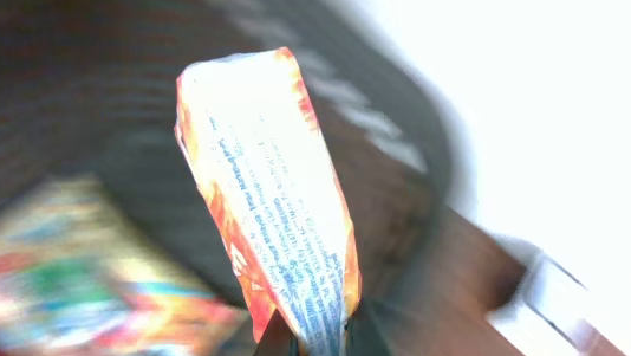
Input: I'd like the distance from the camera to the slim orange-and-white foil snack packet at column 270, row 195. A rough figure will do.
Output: Approximately 0.08 meters.
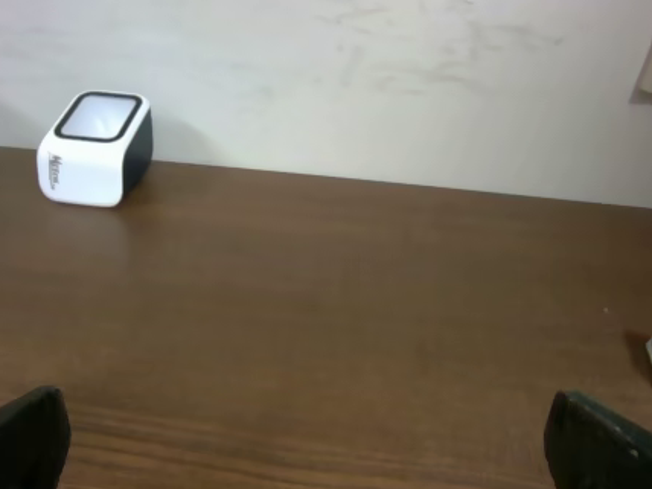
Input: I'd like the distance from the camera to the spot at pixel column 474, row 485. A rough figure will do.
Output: Approximately 0.28 meters.
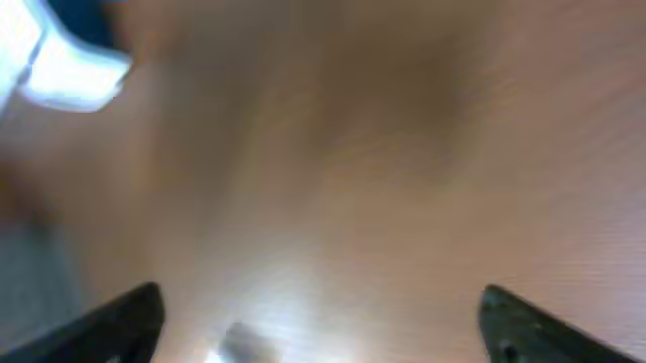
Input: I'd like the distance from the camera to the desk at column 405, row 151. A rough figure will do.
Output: Approximately 0.18 meters.
